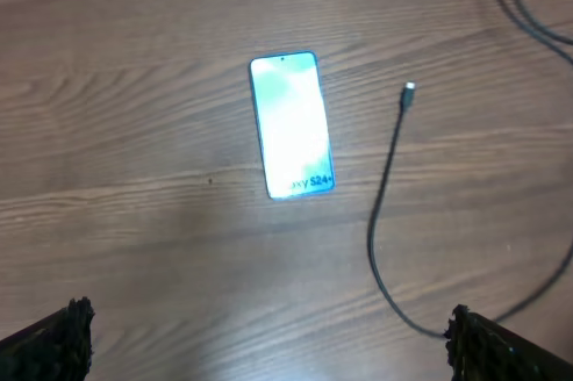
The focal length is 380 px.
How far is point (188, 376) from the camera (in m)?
0.426
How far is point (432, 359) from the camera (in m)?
0.448
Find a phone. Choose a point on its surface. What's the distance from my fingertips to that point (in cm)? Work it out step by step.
Where the fingertips would meet: pixel (270, 328), depth ≈ 9.5 cm
Phone: pixel (285, 73), depth ≈ 41.7 cm
Ahead = object depth - fingertip depth = 41.7 - 9.5 = 32.2 cm
Right of the fingertips ≈ 1.3 cm
Down from the fingertips ≈ -16.7 cm
Total distance = sqrt(ahead^2 + right^2 + down^2) = sqrt(32.2^2 + 1.3^2 + (-16.7)^2) = 36.3 cm
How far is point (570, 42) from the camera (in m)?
0.449
